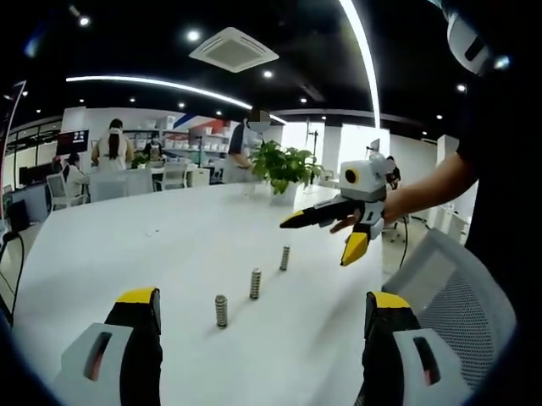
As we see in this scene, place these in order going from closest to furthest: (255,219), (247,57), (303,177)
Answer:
(255,219) → (303,177) → (247,57)

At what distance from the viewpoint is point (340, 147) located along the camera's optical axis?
4808mm

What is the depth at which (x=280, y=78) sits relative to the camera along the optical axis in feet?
10.75

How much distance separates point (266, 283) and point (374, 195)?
24.6 cm

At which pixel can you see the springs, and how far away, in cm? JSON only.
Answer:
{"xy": [255, 283], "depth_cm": 26.8}

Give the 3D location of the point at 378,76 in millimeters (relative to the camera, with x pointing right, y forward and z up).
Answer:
(2096, 2169, 2555)

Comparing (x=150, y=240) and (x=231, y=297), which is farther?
(x=150, y=240)

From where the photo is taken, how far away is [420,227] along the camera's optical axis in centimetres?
335.8

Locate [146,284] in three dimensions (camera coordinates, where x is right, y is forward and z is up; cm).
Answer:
(-22.0, 25.2, -13.4)

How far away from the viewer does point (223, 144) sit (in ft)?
17.24

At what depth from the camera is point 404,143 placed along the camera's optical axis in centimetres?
370.3

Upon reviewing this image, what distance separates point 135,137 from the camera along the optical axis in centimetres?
380.1

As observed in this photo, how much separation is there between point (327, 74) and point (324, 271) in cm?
397.1

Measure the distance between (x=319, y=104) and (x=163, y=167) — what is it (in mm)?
4334

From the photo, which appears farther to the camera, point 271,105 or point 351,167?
point 271,105

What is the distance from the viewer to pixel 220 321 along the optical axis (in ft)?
0.68

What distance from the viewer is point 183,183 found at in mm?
2907

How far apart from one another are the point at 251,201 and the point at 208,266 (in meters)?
0.63
